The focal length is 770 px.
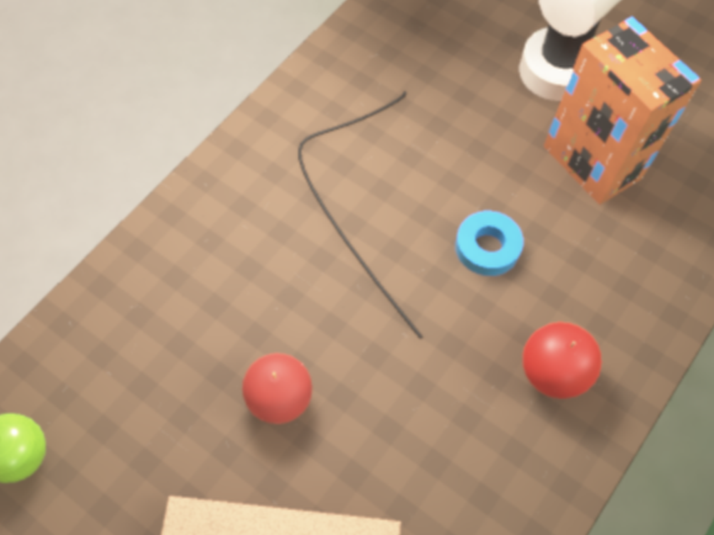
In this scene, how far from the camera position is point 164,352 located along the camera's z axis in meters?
0.760

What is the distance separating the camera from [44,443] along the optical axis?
0.689m

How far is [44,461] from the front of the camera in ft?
2.318

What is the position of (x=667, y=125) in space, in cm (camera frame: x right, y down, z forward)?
(30.5, -13.9, 77.3)

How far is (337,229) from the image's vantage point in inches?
32.53

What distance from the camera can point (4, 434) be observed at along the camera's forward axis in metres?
0.661

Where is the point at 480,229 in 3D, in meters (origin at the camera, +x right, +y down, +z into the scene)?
(0.130, -0.039, 0.816)

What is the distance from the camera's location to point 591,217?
843 millimetres

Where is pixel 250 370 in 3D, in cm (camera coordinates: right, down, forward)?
(-9.8, 9.5, 70.1)

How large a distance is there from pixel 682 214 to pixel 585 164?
4.81 inches

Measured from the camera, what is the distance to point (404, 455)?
716 mm

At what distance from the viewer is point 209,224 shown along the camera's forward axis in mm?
831

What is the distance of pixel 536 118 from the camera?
0.905 m
